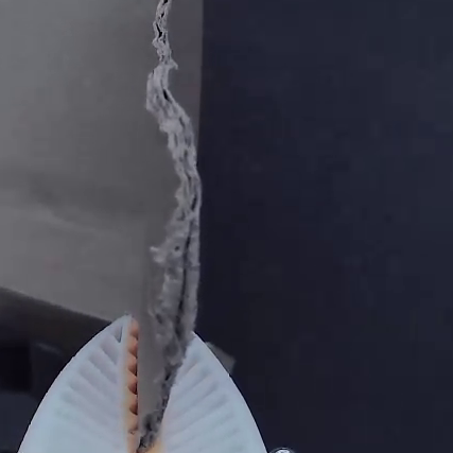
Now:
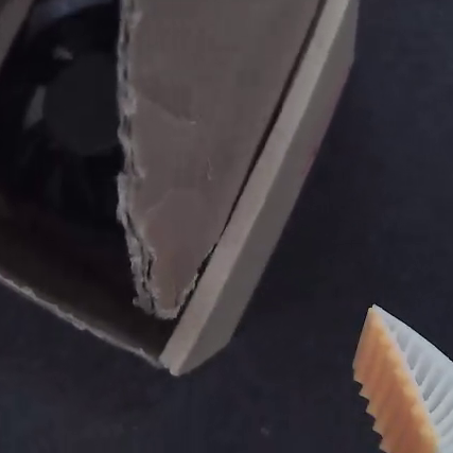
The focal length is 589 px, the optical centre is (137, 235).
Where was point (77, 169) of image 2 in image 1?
out of view
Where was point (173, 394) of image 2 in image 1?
out of view
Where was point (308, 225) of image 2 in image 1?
out of view
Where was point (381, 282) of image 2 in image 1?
out of view
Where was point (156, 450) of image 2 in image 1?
out of view
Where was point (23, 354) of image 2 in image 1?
out of view
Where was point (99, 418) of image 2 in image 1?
out of view
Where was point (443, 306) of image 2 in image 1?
out of view
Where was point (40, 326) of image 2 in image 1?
out of view
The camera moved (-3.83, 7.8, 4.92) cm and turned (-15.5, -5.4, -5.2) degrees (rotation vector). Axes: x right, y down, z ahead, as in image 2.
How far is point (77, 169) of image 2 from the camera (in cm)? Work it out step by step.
Match in image 1: out of view, so can't triangulate
Estimated depth ≈ 23.6 cm
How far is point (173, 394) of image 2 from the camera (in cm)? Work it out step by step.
Match in image 1: out of view, so can't triangulate
Estimated depth ≈ 23.4 cm
